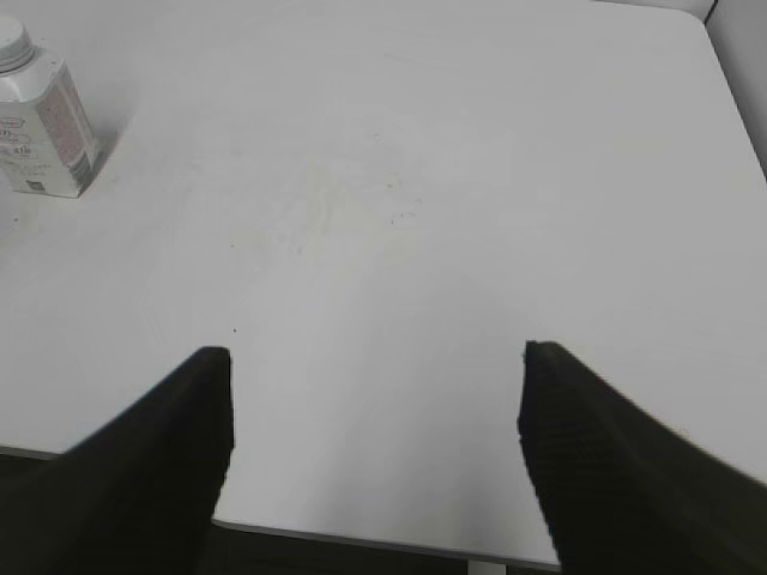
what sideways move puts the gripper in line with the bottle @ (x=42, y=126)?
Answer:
left 20.8 cm
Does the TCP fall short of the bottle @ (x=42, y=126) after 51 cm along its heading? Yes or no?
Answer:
no
